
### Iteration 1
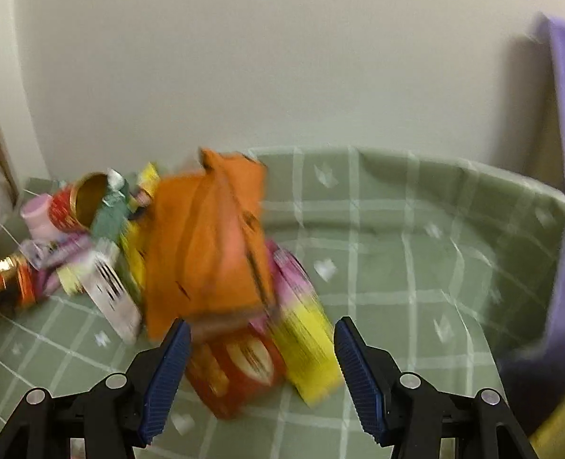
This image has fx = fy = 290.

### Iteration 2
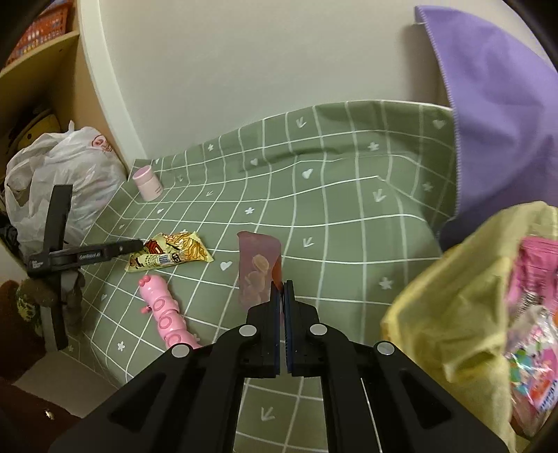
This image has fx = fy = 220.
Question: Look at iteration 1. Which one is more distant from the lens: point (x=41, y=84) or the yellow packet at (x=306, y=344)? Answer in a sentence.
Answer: From the camera's viewpoint, the farther of point (x=41, y=84) and the yellow packet at (x=306, y=344) is point (x=41, y=84).

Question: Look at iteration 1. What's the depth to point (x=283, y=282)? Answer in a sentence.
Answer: Judging by eye, point (x=283, y=282) is 216 mm from the camera.

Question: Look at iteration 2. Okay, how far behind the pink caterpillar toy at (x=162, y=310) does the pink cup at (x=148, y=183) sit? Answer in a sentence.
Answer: The pink cup at (x=148, y=183) is more remote from the camera than the pink caterpillar toy at (x=162, y=310) by 187 mm.

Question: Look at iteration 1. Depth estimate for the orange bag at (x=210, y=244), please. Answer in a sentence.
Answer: Judging by eye, the orange bag at (x=210, y=244) is 183 mm from the camera.

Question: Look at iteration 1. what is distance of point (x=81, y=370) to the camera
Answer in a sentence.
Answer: From the lens, point (x=81, y=370) is about 183 mm away.

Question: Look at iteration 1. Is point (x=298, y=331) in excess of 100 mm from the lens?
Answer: Yes.

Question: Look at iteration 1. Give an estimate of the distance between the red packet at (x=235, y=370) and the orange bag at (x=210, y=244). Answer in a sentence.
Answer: A straight line from the red packet at (x=235, y=370) to the orange bag at (x=210, y=244) would be 86 mm long.

